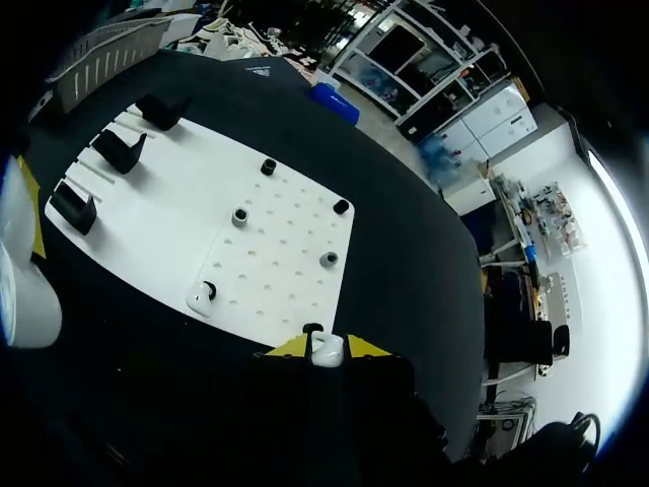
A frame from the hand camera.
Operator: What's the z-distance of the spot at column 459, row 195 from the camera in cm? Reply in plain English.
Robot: Roughly 213.0 cm.
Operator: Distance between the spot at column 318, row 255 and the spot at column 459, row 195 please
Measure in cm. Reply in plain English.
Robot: It comes to 259.7 cm.
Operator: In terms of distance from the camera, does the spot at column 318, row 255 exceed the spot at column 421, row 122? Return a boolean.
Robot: false
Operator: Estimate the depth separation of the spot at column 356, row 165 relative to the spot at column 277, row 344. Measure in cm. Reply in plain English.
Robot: 13.2 cm more distance.
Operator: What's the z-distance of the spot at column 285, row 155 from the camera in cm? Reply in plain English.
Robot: About 21.3 cm.
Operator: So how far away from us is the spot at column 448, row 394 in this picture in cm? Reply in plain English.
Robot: About 23.1 cm from the camera.
